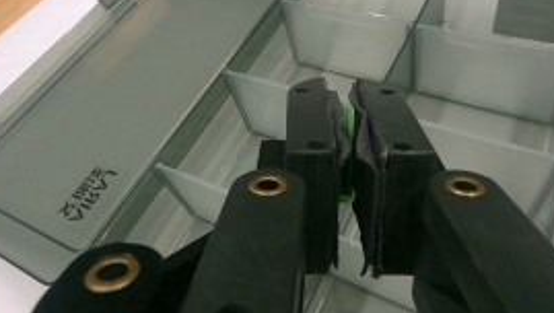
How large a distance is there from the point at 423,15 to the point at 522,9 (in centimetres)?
5.5

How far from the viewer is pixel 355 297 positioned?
16.3 cm

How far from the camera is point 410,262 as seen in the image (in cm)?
8.8

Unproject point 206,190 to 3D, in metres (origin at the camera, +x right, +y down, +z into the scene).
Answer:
(-0.024, 0.012, 0.158)

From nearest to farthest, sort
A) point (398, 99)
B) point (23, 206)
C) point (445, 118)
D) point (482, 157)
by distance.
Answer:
point (398, 99) < point (482, 157) < point (445, 118) < point (23, 206)

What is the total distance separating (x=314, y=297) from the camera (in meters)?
0.17

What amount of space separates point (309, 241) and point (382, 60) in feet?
0.46

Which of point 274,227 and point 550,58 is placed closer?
point 274,227

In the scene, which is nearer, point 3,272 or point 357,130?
point 357,130

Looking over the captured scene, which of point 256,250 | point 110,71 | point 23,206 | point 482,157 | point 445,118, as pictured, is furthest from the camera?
point 110,71

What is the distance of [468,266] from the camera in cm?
6.1

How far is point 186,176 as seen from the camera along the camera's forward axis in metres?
0.16

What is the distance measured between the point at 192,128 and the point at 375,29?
0.291 ft

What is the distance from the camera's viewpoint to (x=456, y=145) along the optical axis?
0.15 meters

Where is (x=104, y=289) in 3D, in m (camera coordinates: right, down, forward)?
(-0.022, 0.017, 0.061)

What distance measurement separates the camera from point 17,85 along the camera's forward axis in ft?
0.88

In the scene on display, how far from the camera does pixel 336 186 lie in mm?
86

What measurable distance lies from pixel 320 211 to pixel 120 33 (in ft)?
0.78

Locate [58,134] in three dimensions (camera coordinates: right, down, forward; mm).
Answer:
(-113, -12, 241)

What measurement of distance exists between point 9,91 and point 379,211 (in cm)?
25.8

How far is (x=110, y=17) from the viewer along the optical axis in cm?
28.9

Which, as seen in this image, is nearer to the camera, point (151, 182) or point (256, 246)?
point (256, 246)

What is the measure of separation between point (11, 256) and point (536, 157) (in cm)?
20.9
